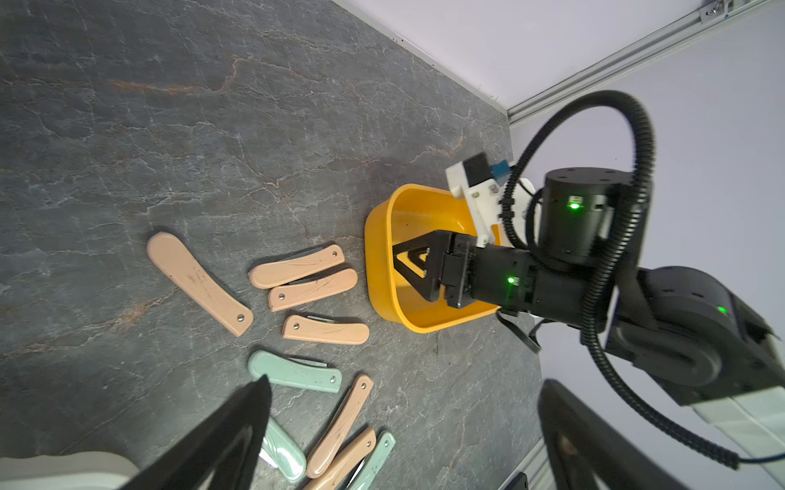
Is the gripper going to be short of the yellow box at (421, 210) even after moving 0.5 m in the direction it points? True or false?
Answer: False.
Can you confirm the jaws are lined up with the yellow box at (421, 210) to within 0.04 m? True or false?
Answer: False.
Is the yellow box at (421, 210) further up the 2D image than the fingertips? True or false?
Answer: True.
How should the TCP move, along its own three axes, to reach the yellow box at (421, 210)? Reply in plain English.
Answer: In the end effector's frame, the offset from the fingertips to the yellow box at (421, 210) is 0.039 m to the right, 0.060 m down and 0.328 m forward.
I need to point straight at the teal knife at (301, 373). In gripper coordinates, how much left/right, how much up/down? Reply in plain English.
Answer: It's 0.093 m to the left and 0.142 m down in the gripper's frame.
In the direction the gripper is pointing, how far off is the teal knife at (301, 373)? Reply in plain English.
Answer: 0.124 m or so.
